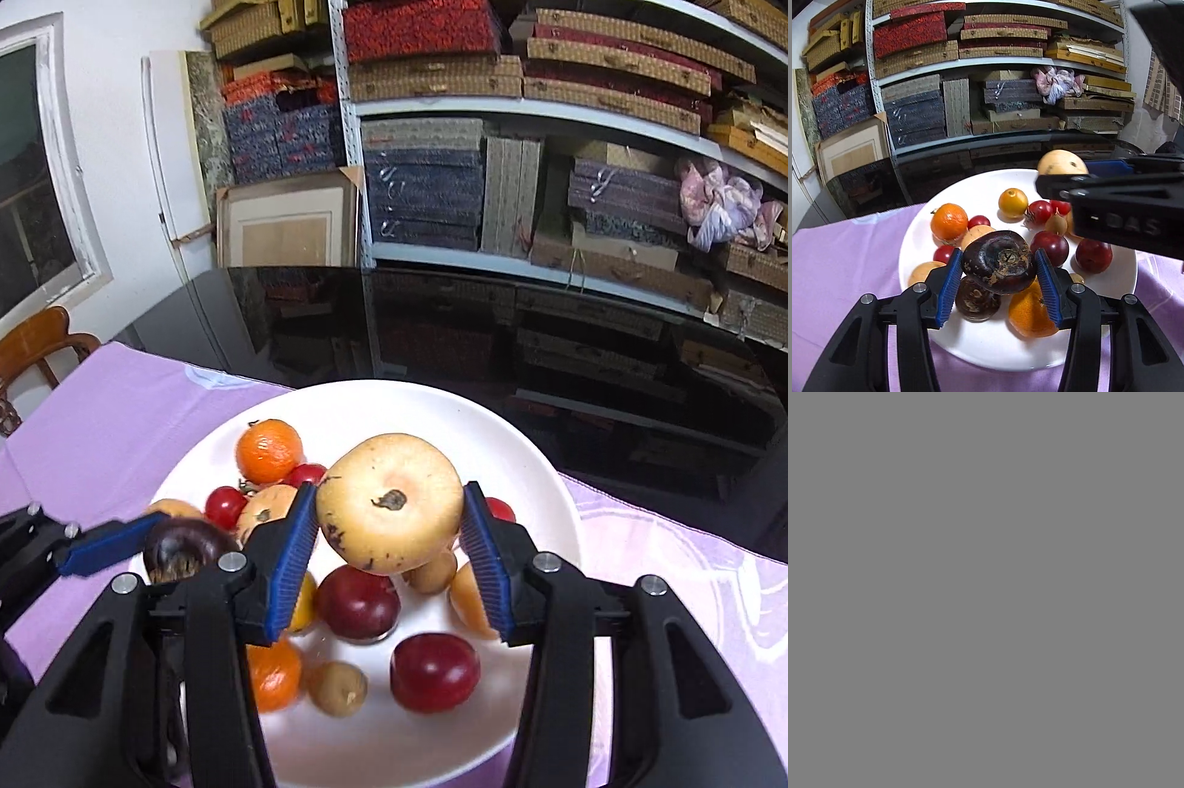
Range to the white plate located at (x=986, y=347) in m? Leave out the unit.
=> 0.110
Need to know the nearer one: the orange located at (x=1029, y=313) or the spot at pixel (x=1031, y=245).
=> orange located at (x=1029, y=313)
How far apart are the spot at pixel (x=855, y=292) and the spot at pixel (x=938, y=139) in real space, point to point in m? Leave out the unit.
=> 1.176
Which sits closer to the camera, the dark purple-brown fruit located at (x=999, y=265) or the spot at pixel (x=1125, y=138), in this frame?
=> dark purple-brown fruit located at (x=999, y=265)
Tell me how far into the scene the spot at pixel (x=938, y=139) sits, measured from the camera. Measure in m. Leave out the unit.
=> 1.216
